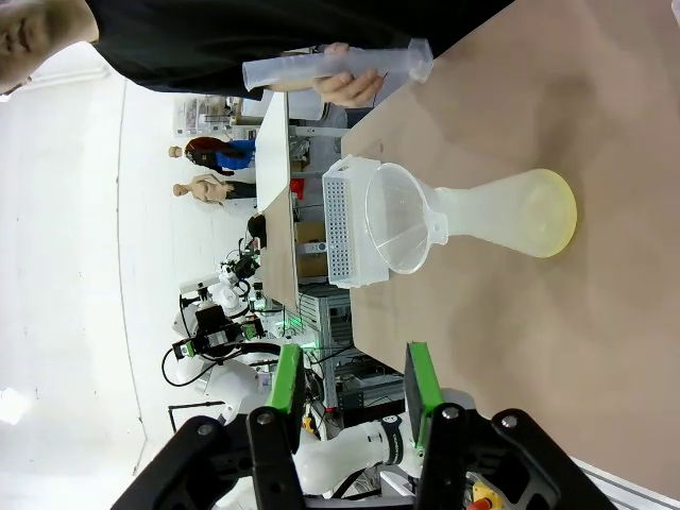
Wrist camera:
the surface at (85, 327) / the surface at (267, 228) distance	2.93 metres.
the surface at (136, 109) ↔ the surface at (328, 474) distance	4.86 metres.
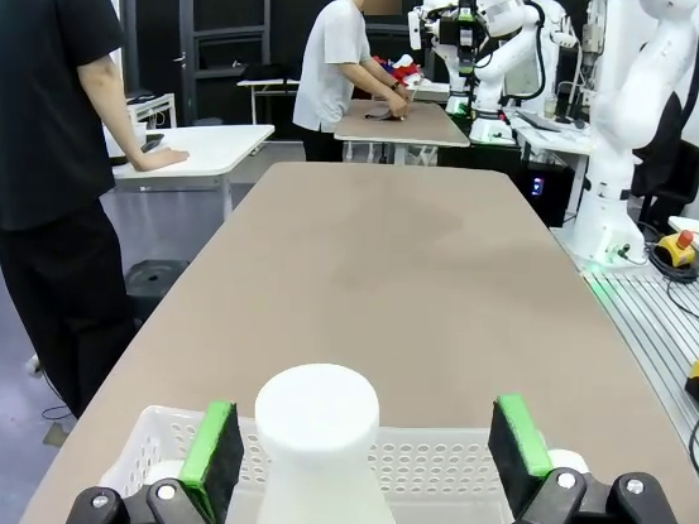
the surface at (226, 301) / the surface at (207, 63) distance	5.30 metres.
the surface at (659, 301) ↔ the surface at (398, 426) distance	0.77 metres.
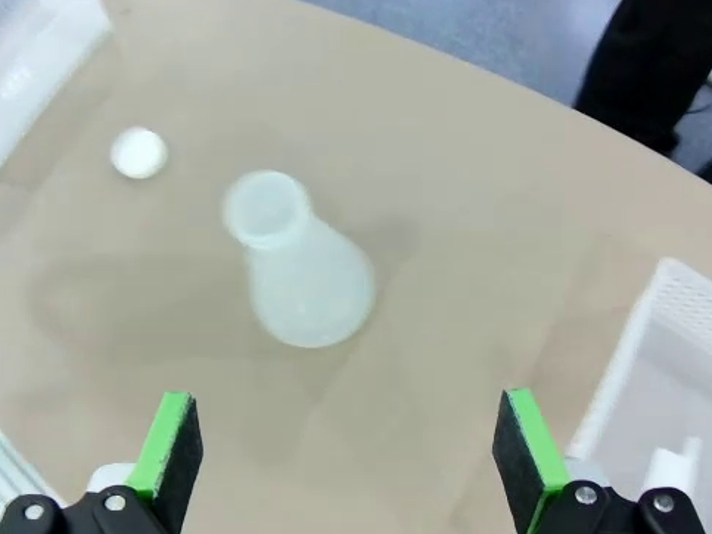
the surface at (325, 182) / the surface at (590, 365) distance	0.29 metres.
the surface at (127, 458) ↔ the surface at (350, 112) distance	0.39 metres.
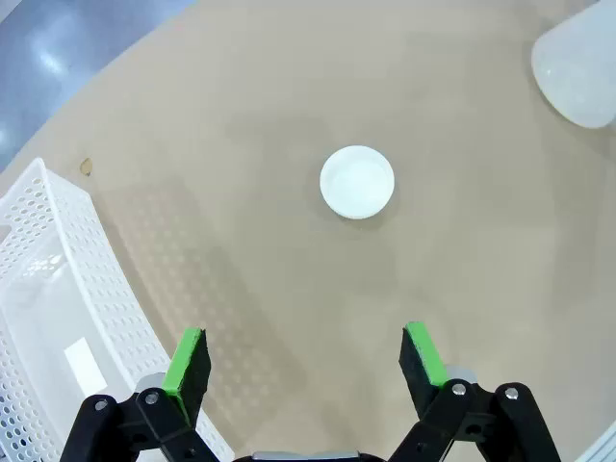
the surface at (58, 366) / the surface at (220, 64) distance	0.33 metres.
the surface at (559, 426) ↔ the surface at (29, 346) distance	0.52 metres.
